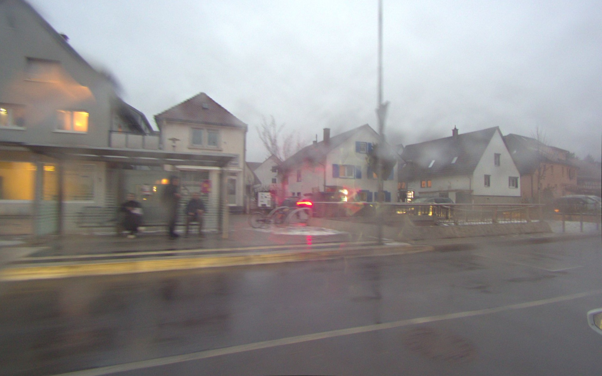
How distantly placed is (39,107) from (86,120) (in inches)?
95.3

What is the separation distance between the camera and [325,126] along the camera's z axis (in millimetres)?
32963

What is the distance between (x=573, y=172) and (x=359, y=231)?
61111 millimetres

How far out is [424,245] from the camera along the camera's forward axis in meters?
8.20

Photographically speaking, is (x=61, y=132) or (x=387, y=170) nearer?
(x=61, y=132)

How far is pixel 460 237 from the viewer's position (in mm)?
9578

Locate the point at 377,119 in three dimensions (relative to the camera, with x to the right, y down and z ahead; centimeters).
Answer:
(196, -181, 820)

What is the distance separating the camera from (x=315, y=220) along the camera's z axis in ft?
43.6

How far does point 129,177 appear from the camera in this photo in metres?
9.54

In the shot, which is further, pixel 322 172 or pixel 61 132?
pixel 322 172

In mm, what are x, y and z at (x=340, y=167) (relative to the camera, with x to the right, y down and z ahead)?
(3405, -2018, 28288)

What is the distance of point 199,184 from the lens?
33.3 ft

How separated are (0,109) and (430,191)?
36717 millimetres

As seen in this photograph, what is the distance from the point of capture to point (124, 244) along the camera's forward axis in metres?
8.57

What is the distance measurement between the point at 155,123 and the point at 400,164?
2116 centimetres

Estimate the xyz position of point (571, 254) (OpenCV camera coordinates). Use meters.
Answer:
(6.78, 1.56, 7.80)

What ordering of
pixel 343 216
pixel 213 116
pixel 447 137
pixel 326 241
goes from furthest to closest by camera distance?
pixel 447 137, pixel 213 116, pixel 343 216, pixel 326 241

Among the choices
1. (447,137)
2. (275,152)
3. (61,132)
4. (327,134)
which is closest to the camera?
(275,152)

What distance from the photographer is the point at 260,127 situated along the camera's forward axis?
16862 mm

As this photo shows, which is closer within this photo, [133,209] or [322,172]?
[133,209]

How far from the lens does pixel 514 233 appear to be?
10.9 meters

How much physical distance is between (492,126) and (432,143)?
7960mm

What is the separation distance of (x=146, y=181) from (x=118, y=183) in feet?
2.49
